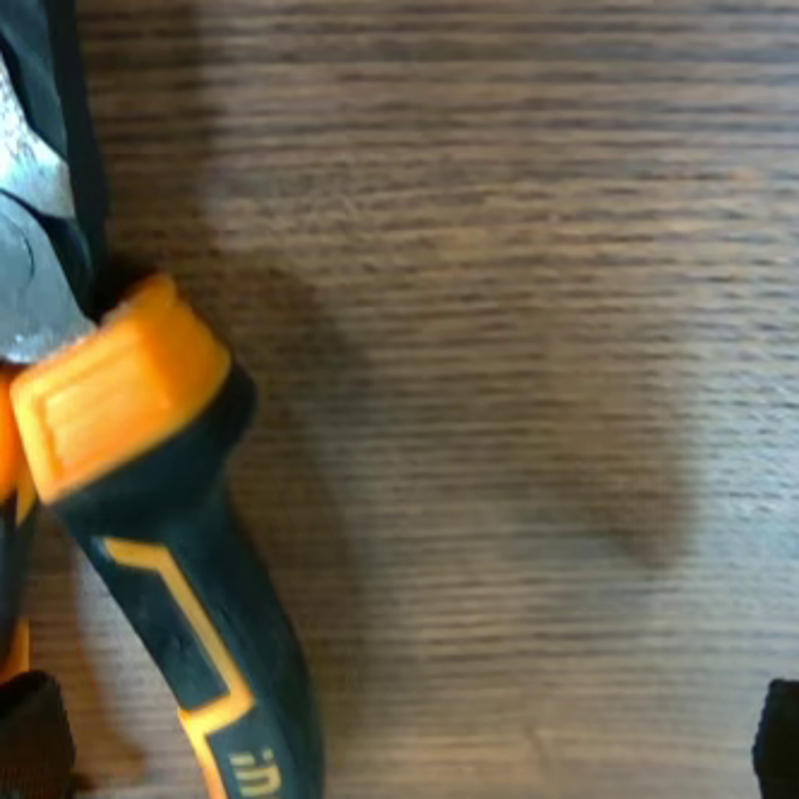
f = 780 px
Left or right of the claw is the orange-and-black pliers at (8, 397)?
Answer: left
In the picture from the camera on the wrist, what's the up/down difference between the orange-and-black pliers and the gripper's direction line (cm)? No need to be exact. Leave out the unit. Positive means up.
Answer: +4
Estimate depth: the orange-and-black pliers. [cm] No need to be exact. Leave out the unit.
Answer: 7
